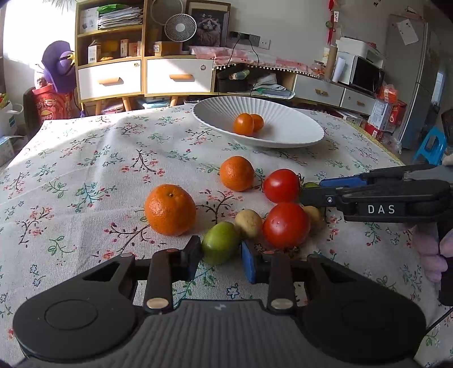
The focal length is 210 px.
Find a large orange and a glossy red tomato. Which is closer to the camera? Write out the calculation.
Large orange: pixel (170, 210), depth ~ 14.9 cm
Glossy red tomato: pixel (280, 187), depth ~ 19.4 cm
Depths: 14.9 < 19.4
Closer to the camera: large orange
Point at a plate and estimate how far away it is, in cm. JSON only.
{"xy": [288, 128], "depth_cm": 33.5}
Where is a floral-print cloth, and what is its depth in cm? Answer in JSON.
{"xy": [74, 190], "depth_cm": 19.0}
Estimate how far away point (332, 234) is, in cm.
18.0
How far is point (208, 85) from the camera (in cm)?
103.8
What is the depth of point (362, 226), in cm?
18.6
